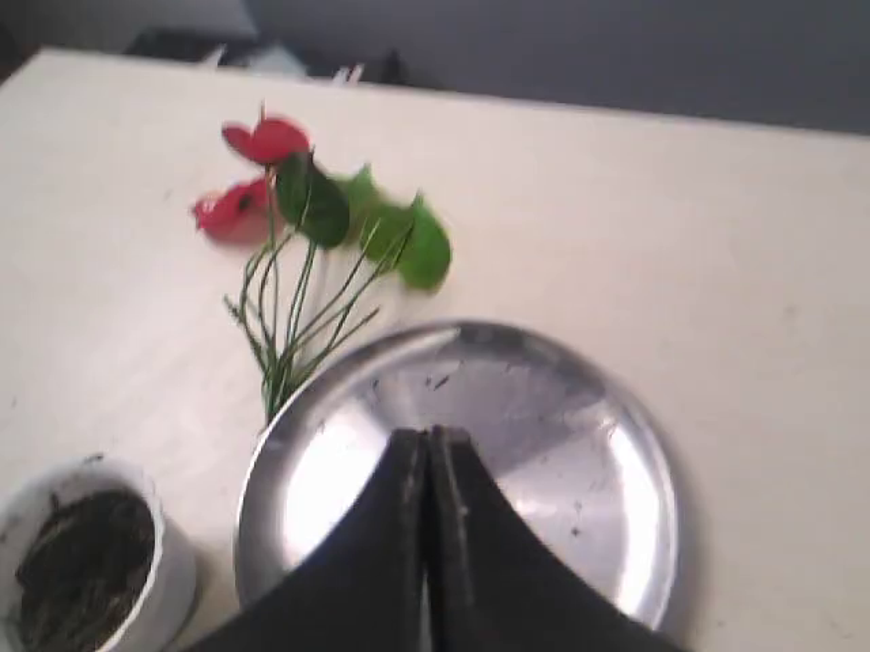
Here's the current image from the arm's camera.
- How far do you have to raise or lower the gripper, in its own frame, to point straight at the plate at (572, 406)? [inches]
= down by 5.6
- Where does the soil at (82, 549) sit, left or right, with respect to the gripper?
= left
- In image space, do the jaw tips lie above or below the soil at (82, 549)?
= above
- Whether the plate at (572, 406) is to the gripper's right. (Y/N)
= Y
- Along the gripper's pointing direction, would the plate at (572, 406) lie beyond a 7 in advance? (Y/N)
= Y
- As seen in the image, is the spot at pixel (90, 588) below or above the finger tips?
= below
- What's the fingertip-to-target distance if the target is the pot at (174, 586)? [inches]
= 12.4
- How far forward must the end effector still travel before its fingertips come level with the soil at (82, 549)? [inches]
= 8.2
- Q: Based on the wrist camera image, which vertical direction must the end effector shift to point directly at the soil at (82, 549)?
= down
